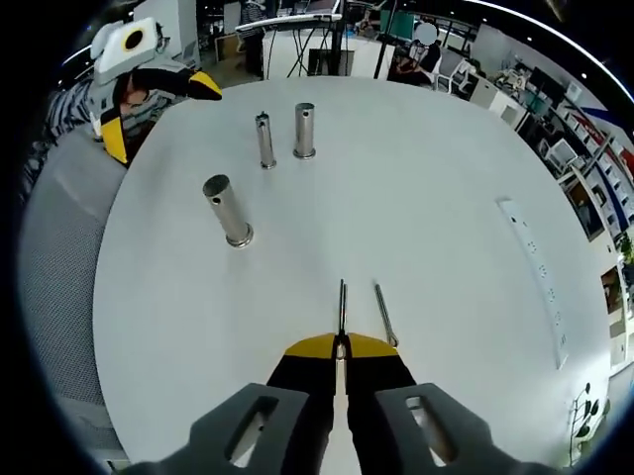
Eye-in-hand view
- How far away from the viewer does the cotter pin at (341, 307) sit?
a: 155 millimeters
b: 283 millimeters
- a
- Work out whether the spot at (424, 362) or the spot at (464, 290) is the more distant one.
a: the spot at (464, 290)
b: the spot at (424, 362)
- a
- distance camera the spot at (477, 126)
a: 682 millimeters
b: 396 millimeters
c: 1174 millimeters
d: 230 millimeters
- b
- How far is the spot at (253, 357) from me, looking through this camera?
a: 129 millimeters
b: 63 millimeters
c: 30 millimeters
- a
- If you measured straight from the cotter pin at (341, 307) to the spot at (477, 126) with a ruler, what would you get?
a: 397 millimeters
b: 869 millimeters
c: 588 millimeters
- c
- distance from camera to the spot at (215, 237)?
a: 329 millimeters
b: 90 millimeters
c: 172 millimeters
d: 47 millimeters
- c
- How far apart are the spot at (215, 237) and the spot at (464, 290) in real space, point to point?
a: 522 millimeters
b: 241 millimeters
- b
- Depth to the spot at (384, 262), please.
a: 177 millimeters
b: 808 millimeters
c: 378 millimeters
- a
